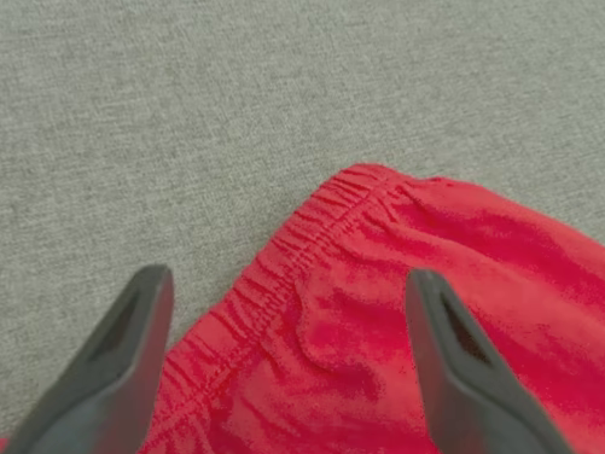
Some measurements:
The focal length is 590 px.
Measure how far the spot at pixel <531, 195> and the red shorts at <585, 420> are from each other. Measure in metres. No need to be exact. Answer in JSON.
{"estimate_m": 0.09}
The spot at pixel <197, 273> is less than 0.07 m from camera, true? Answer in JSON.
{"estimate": false}
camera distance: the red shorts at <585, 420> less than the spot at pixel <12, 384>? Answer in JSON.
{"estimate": false}
